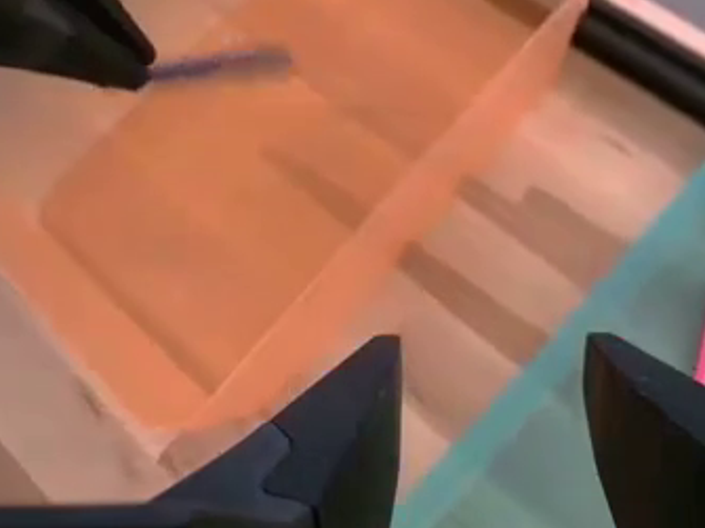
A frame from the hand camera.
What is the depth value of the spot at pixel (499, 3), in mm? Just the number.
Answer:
343
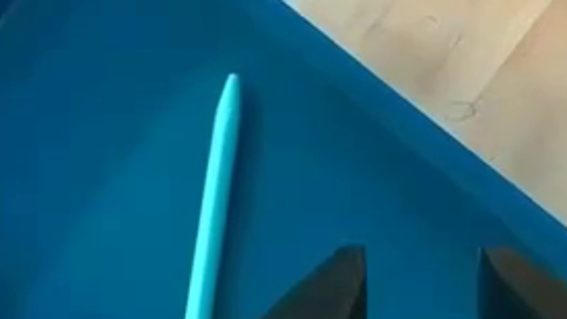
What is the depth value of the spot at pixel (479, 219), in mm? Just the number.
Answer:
218
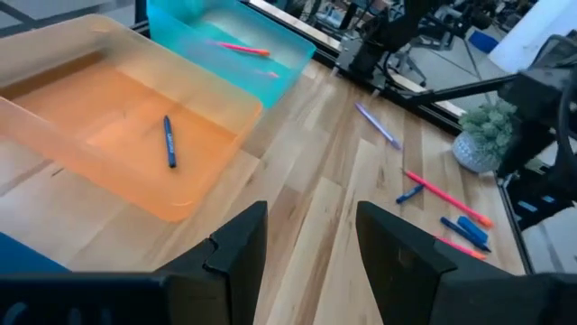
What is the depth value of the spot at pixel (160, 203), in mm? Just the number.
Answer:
285
